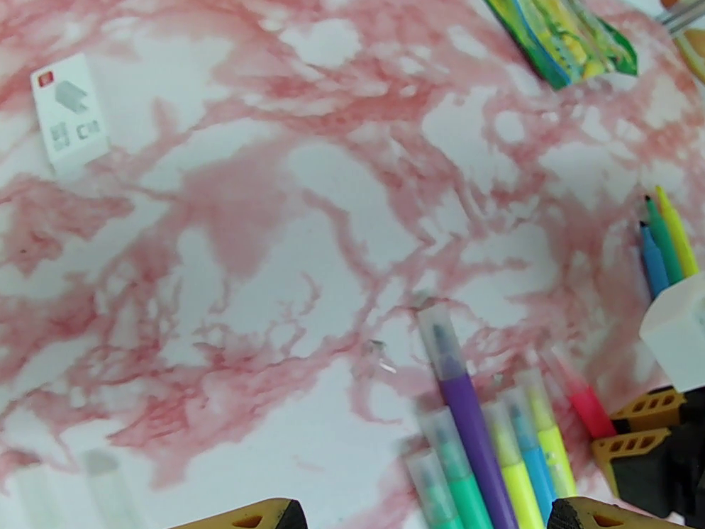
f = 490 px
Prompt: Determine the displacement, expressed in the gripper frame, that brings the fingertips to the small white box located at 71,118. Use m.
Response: Left by 0.142 meters, up by 0.077 meters, forward by 0.113 meters

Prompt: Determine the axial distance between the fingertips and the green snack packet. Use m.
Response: 0.327 meters

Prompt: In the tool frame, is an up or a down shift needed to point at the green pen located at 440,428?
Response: Down

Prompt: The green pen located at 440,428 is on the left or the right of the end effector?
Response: Right

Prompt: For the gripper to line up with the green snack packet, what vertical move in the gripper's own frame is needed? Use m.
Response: Up by 0.101 meters

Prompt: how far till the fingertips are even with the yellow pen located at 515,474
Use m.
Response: 0.101 meters

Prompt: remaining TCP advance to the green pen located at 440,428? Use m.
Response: 0.106 meters

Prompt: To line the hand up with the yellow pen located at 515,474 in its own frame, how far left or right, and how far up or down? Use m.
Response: Right by 0.057 meters, down by 0.111 meters

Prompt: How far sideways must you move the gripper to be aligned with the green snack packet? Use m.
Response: Right by 0.137 meters

